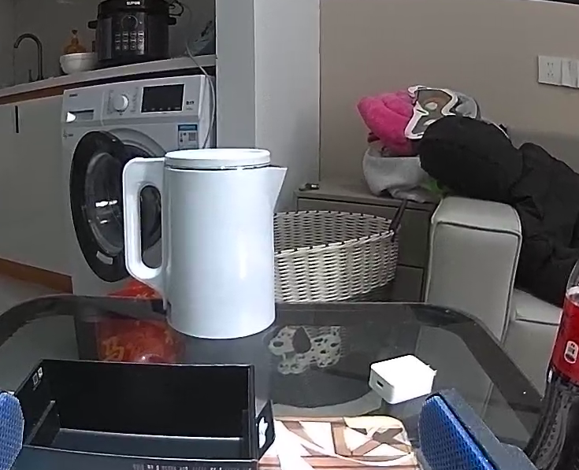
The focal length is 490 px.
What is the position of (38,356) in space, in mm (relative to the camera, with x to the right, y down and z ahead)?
(-296, 144, 507)

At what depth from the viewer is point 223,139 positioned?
1.35 meters

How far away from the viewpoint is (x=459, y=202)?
108.4cm

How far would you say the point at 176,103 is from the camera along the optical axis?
134.9 cm

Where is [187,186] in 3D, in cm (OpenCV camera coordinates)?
(-11.7, -5.6, 54.9)

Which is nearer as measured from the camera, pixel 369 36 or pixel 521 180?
pixel 521 180

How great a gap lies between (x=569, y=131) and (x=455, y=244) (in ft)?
2.97

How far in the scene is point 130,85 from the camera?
1.40 m

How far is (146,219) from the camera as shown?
1356 mm

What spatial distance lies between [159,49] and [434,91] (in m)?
0.96

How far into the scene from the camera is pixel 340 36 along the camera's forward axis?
169.3 cm

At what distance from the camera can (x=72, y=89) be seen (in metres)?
1.50

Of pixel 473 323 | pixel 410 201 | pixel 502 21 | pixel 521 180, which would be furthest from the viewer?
pixel 502 21

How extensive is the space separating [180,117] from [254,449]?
1217mm

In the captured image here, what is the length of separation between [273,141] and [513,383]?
109.6 centimetres

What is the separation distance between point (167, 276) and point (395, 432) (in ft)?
1.14

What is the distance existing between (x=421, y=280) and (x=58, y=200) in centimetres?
139.1

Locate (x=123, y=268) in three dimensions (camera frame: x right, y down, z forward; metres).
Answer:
(-0.499, 0.101, 1.395)

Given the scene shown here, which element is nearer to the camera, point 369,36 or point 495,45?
point 495,45

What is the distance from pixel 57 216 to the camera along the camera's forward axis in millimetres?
1794

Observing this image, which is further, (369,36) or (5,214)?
(5,214)

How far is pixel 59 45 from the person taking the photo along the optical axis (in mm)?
2234

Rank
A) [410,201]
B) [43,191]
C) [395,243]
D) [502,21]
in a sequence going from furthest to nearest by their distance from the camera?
1. [43,191]
2. [502,21]
3. [410,201]
4. [395,243]
